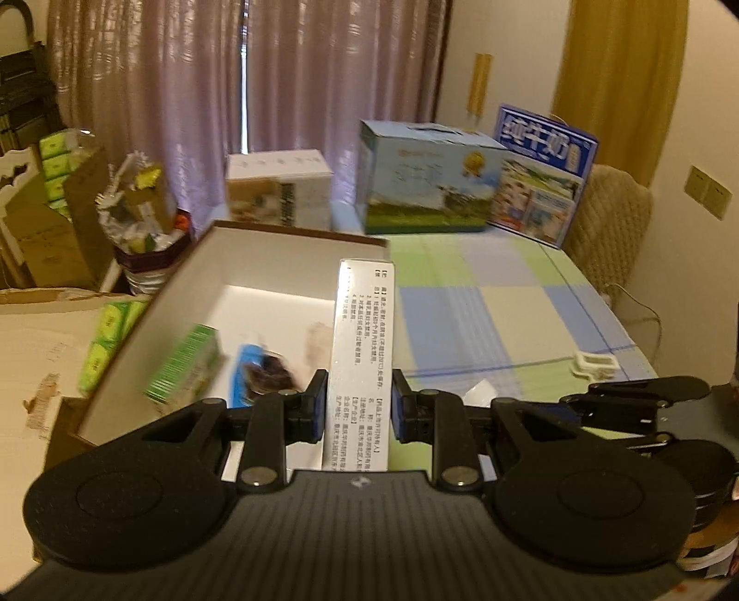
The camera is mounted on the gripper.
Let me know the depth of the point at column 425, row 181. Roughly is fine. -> ~59 cm
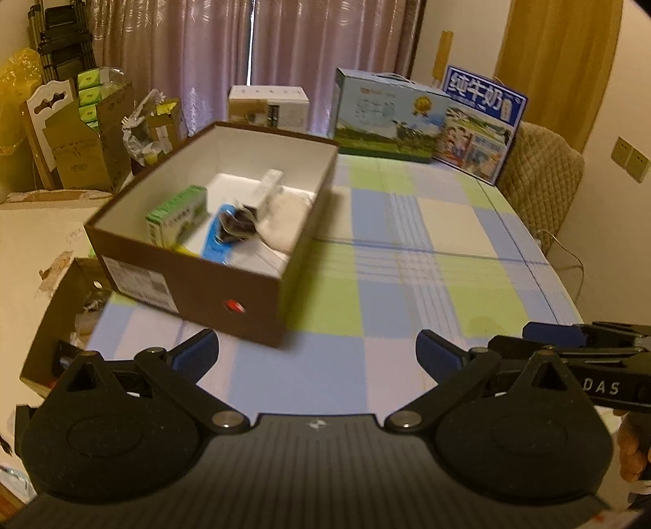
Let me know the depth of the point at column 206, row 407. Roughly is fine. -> ~6 cm
